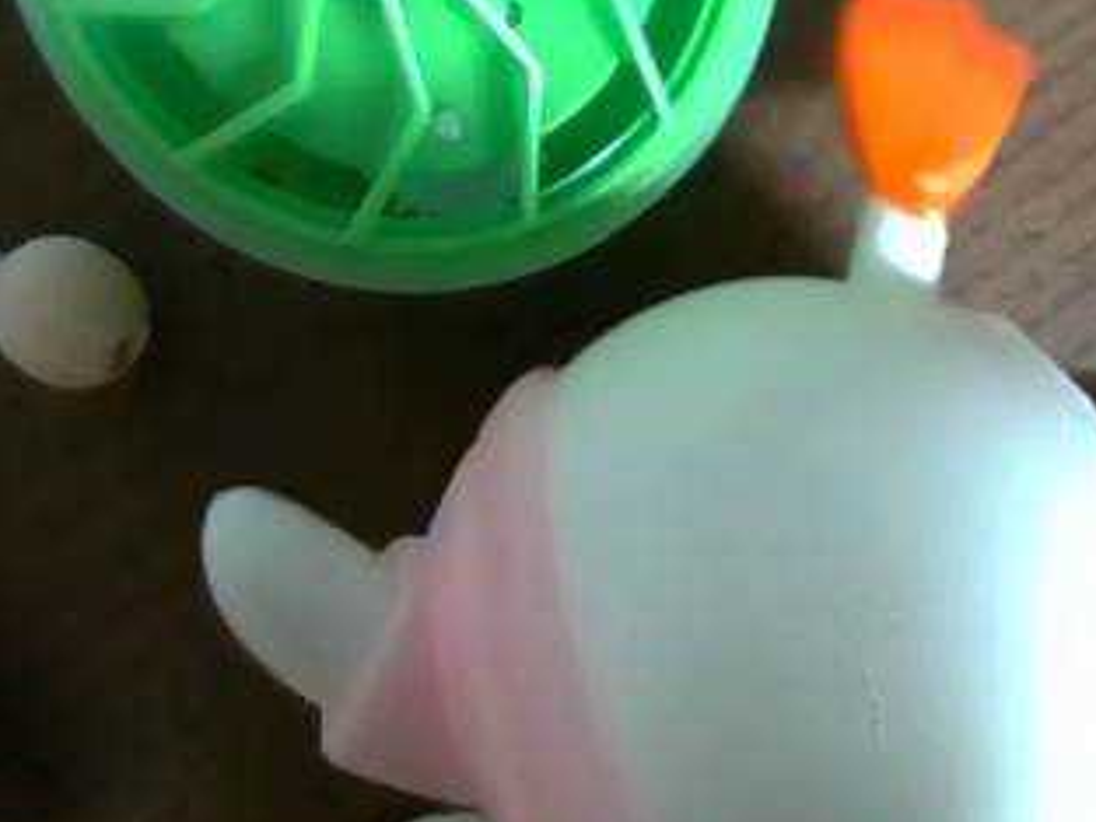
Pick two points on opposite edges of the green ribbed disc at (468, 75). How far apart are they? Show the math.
Actual size ≈ 4.6 cm
Opposite edges: (54, 75), (747, 75)
Size in the image = 747 - 54 = 693 px
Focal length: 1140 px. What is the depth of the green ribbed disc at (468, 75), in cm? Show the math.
Depth = focal length × actual size / size in the image = 1140 × 4.6 / 693 = 7.6 cm
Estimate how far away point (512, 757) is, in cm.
7.0
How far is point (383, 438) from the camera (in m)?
0.104
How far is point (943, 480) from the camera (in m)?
0.068
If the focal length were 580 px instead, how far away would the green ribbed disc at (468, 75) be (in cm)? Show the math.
Depth = focal length × actual size / size in the image = 580 × 4.6 / 693 = 3.8 cm
